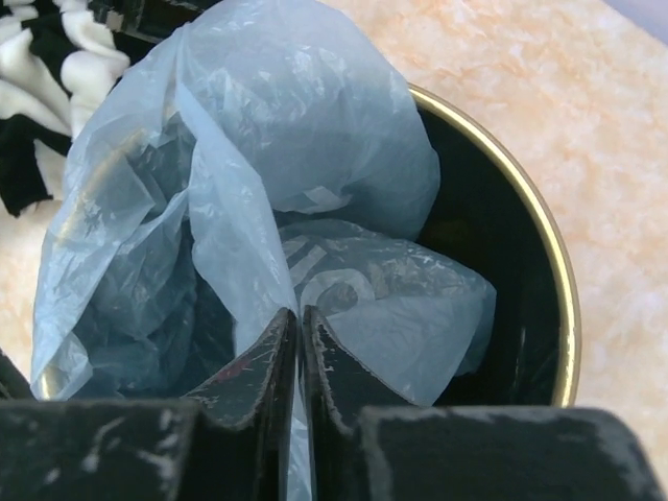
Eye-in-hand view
Say the depth of the spot at 79,350. In m, please. That's 0.180 meters.
Does the spot at 660,268 lie beyond 0.2 meters of the camera? Yes
how far away is the spot at 496,56 from the camera in this shot
In m, please. 0.481 meters.
Determine whether the spot at 667,280 is positioned at a distance of less than 0.2 meters from the camera. No
Based on this photo, what's the distance between the spot at 2,84 and the spot at 79,350 in m? ~0.405 meters
